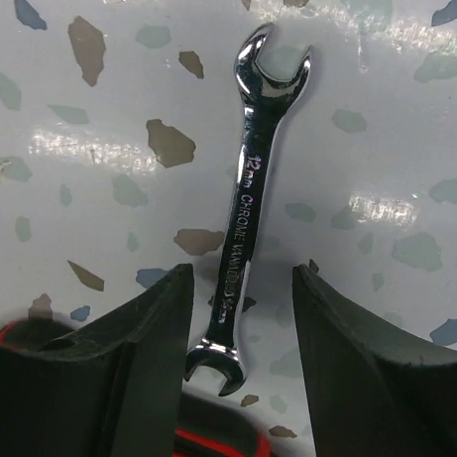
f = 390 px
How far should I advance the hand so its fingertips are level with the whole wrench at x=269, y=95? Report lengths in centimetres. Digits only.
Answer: 3.2
